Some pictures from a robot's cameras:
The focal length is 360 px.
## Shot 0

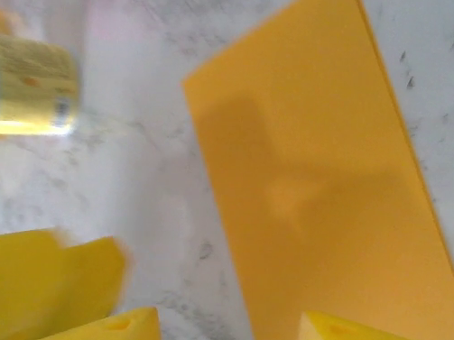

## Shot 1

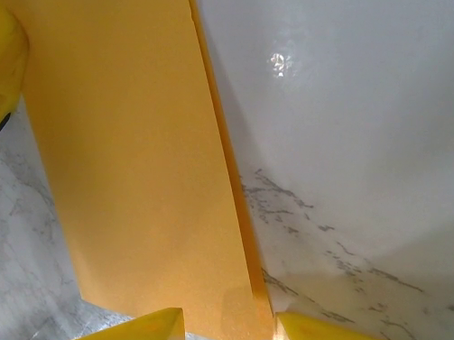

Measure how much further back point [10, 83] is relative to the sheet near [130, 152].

That's about 2.1 cm.

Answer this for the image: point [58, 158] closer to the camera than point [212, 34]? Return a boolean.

False

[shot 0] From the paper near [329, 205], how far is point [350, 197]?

Roughly 1.0 cm.

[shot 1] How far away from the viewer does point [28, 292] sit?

22.2 cm from the camera.

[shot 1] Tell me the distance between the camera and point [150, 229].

The depth is 11.3 cm.

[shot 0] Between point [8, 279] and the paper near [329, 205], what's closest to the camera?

Point [8, 279], by the look of it.

